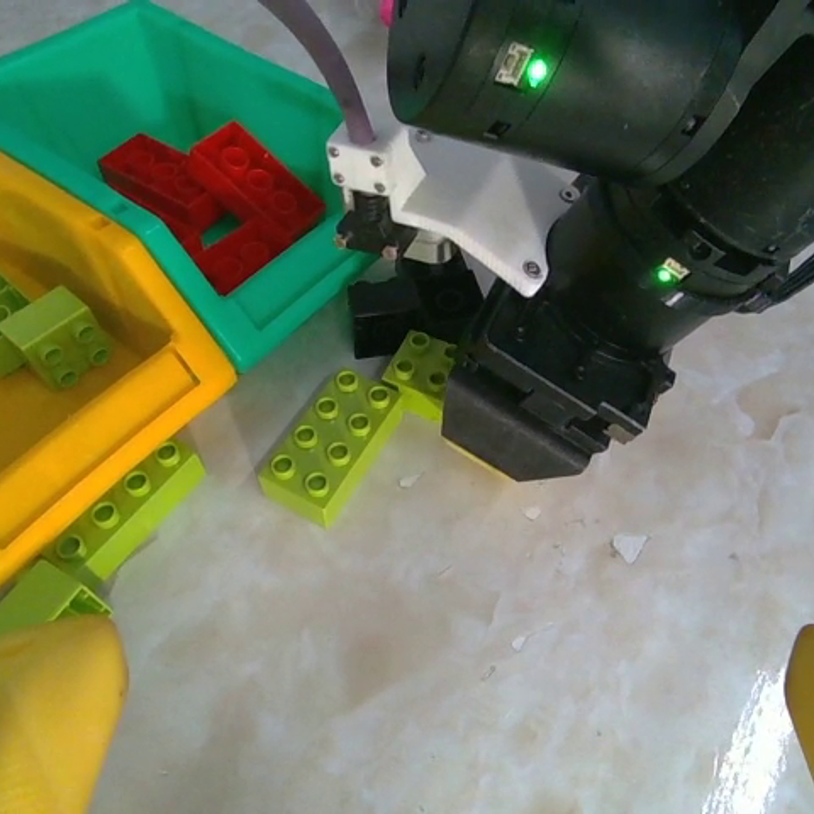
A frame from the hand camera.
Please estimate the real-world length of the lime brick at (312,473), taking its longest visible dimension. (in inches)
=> Around 2.5 in, longest side.
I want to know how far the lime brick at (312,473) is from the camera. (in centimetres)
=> It's 26.4 cm away.
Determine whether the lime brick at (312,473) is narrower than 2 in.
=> yes
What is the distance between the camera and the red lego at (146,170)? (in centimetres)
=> 34.9 cm, roughly.
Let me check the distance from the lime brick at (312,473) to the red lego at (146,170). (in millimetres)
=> It's about 204 mm.
